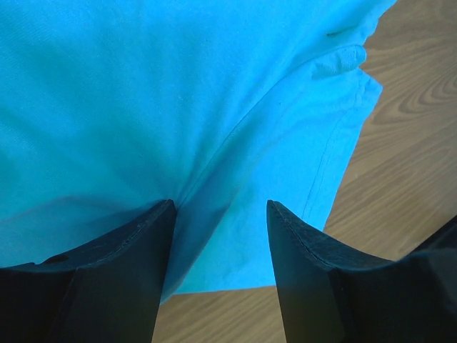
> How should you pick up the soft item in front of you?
Pinch a folded edge and lift gently.
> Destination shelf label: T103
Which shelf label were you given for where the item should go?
The destination shelf label is T103.
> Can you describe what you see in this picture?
A bright blue piece of fabric, partly folded over itself, lies on a brown wood-grain surface, with two dark gripper fingers at the bottom of the view.
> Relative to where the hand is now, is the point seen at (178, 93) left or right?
Left
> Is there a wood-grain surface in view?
Yes, there is.
